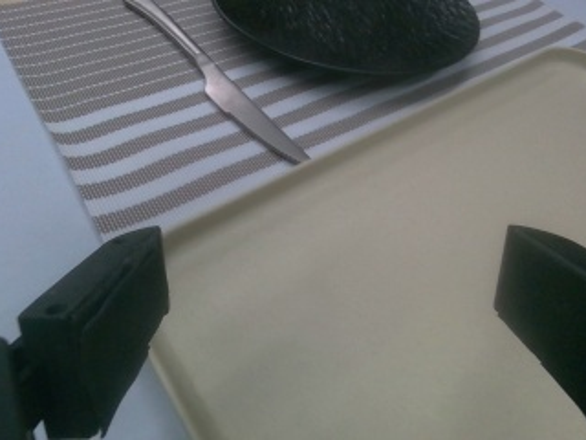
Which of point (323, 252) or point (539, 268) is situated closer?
point (539, 268)

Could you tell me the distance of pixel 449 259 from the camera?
0.646 feet

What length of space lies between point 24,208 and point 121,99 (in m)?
0.089

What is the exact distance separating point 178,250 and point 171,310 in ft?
0.092

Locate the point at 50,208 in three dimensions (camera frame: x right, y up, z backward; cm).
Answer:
(-11.7, 0.6, -19.2)

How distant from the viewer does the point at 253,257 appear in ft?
0.608

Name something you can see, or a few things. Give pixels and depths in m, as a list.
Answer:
- knife [244, 105]: 0.248 m
- tray [381, 239]: 0.199 m

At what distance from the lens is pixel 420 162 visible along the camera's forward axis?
0.234 m

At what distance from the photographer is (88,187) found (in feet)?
0.658

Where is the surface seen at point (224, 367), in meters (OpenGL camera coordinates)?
(-0.027, -0.058, -0.156)

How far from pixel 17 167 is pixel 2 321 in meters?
0.086

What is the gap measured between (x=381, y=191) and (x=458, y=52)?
5.54 inches

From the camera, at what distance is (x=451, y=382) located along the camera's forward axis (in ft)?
0.534

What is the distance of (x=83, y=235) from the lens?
0.608 ft

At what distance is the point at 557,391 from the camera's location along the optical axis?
16.6 centimetres

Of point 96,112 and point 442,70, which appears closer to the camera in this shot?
point 96,112

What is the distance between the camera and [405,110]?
265mm

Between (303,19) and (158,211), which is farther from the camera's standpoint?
(303,19)
